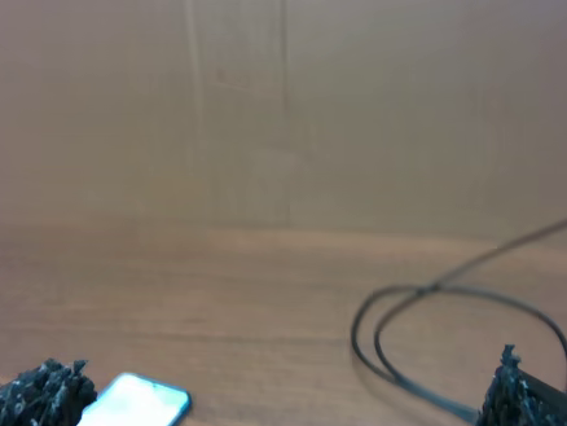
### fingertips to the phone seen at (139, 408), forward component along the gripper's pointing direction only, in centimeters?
Approximately 17.3 centimeters.

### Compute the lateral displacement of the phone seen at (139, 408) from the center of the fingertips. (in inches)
From here, 4.7 inches left.

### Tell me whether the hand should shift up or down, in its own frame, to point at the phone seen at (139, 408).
The gripper should go down.

